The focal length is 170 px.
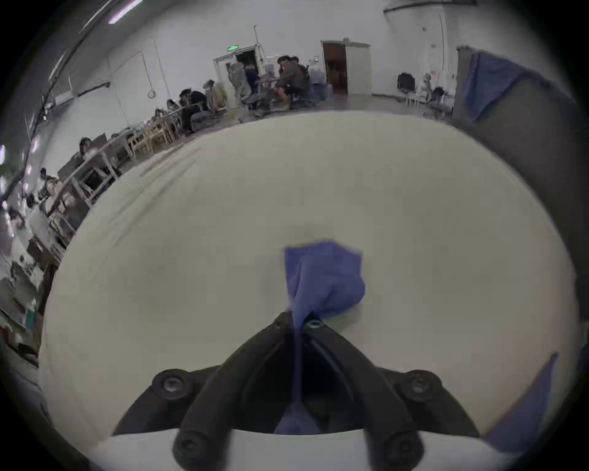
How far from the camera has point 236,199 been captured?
11.61 inches

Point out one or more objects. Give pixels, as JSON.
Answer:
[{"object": "cuff", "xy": [324, 281]}]

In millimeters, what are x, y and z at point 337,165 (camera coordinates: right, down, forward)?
(86, -142, 328)

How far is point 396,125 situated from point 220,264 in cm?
74.3

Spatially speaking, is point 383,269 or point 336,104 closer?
point 383,269

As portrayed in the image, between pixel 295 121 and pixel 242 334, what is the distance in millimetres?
726

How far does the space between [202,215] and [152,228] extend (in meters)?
0.130

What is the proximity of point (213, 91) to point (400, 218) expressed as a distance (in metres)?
4.996

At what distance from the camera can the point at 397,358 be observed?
120 mm

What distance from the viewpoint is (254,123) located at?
67.6 cm

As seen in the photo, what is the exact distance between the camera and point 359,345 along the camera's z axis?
0.446 feet

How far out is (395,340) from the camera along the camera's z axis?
13.1cm

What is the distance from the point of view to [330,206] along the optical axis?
254 millimetres

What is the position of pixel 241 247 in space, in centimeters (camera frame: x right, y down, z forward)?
(-7.0, 1.5, 22.4)

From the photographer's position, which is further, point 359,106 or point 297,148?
point 359,106

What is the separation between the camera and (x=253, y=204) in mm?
277

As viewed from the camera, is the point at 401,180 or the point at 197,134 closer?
the point at 401,180

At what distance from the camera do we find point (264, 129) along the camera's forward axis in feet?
1.856
